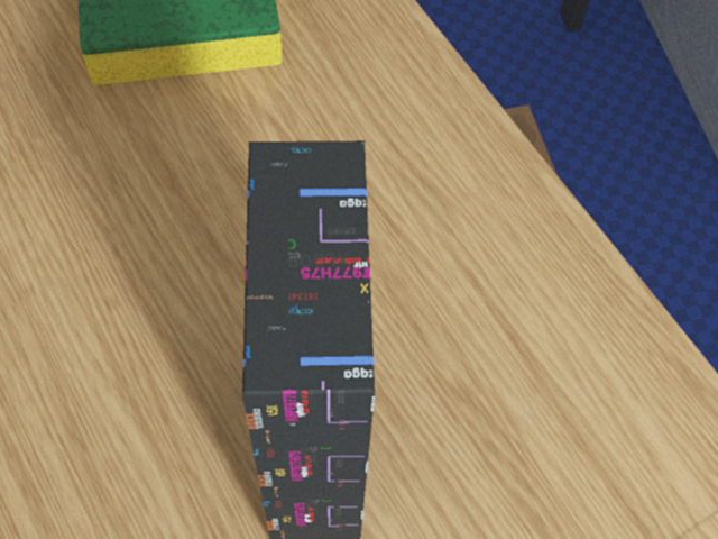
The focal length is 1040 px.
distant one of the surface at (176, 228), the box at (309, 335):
The surface at (176, 228)
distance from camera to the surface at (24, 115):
54.5 cm
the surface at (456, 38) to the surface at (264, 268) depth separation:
204.7 cm
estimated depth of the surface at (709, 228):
212.9 cm
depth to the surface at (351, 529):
42.2 cm
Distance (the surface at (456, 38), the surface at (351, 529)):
204.9 cm
